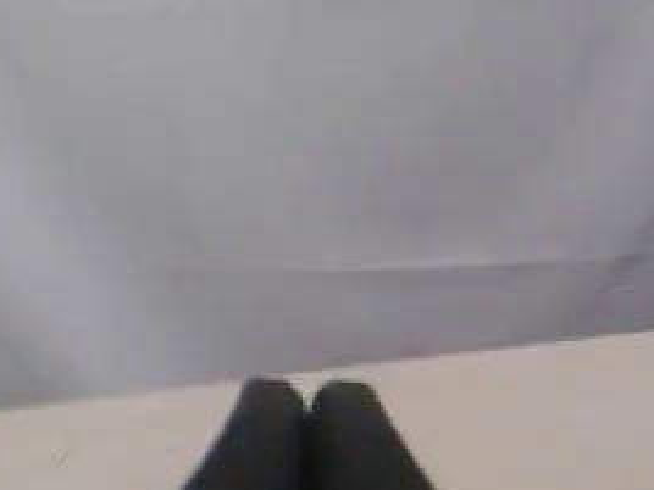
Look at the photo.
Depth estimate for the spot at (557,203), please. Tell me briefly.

931 millimeters, roughly.

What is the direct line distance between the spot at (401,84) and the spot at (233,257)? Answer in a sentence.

I get 202 millimeters.

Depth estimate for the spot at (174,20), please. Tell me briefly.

Depth: 918 millimeters.

